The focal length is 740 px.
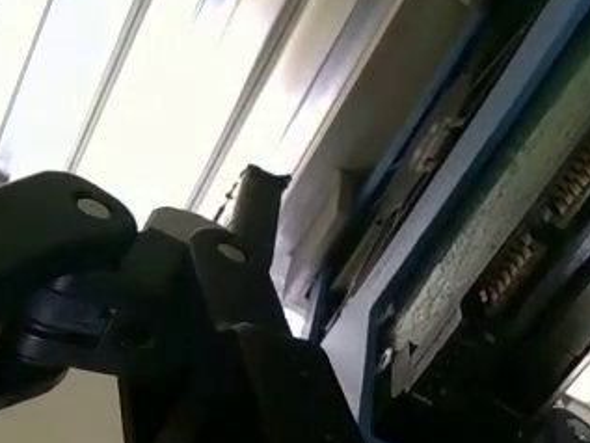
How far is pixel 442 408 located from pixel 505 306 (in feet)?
0.062

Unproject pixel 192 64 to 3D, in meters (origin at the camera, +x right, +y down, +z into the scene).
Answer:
(-0.031, -0.047, 0.232)

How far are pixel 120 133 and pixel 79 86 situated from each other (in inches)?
0.72

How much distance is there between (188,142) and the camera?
24.2 cm

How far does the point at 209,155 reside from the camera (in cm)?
24.2

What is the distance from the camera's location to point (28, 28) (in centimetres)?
23.4

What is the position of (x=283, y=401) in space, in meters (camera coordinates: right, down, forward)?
(-0.001, 0.022, 0.088)

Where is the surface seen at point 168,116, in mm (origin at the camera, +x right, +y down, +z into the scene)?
(-39, -32, 239)

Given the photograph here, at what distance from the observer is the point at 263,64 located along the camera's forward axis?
0.753ft

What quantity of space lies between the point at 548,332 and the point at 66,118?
0.184 metres

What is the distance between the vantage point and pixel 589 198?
0.100 metres

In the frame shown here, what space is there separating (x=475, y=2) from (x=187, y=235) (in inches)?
4.65

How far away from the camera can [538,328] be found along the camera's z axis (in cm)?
10.5

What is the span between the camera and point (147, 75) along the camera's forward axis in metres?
0.235

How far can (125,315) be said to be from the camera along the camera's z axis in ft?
0.352

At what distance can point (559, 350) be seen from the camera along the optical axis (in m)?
0.104

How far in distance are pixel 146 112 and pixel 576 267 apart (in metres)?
0.168
